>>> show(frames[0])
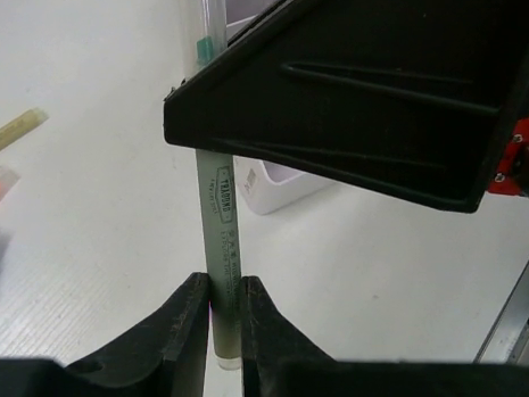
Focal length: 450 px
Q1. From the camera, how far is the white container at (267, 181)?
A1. Close to 301 mm.

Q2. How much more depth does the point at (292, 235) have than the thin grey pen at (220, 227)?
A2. My estimate is 228 mm.

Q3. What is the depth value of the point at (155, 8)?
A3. 422 mm or so.

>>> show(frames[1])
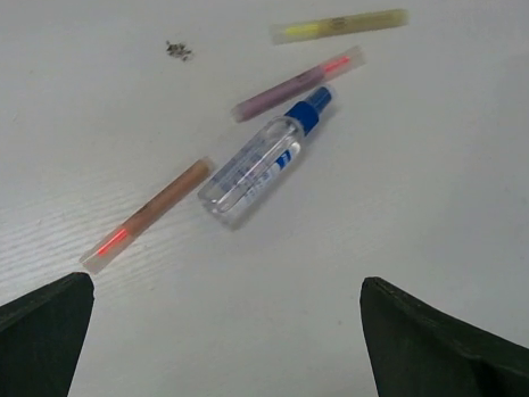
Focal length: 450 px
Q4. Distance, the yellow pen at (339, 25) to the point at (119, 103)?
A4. Best guess: 189 mm.

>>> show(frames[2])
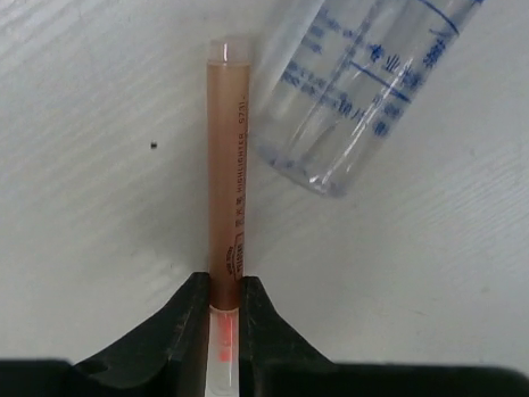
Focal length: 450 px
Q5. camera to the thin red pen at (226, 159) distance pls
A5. Roughly 127 mm.

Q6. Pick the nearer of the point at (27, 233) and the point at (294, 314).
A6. The closer one is the point at (27, 233).

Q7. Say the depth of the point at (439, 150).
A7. Close to 145 mm.

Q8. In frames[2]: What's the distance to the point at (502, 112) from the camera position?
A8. Approximately 144 mm.

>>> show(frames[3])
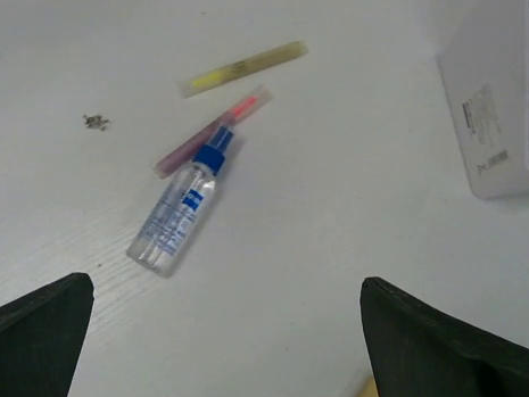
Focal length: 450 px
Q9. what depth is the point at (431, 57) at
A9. Roughly 421 mm.

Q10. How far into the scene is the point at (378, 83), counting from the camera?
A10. 409 mm, roughly.

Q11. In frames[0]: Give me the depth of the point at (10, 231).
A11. It's roughly 327 mm from the lens.

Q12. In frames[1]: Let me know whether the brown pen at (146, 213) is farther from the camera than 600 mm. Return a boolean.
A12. False

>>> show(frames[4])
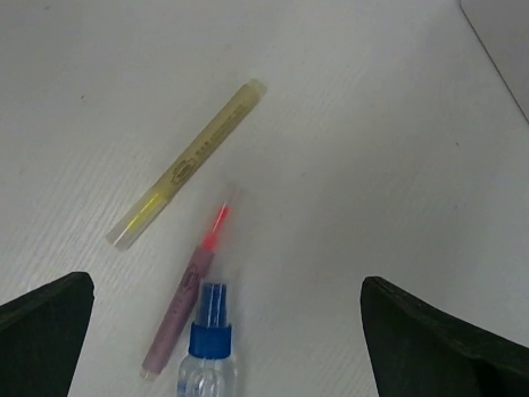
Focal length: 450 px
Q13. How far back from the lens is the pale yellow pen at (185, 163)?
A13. Roughly 242 mm.

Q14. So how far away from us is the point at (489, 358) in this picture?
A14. Looks like 79 mm.

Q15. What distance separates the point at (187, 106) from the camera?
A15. Roughly 250 mm.

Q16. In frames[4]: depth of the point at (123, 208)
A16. I'd say 245 mm.

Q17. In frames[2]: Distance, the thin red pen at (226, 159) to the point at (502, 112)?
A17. About 87 mm apart.

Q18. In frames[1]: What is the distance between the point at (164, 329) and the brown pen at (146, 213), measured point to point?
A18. Estimated: 83 mm.

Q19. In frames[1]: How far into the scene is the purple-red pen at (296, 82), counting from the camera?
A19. 358 mm or so.

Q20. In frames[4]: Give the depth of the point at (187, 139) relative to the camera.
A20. It's roughly 249 mm from the lens.

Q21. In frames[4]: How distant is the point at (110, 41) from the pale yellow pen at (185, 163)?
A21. ~79 mm

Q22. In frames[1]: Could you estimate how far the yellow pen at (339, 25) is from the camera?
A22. Its depth is about 377 mm.

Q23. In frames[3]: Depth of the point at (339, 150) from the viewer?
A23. It's roughly 387 mm from the lens.

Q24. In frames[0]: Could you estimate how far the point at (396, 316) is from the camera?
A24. About 356 mm from the camera.

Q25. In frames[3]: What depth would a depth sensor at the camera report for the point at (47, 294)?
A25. Roughly 115 mm from the viewpoint.

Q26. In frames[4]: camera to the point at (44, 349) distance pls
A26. The camera is 109 mm from the point at (44, 349).

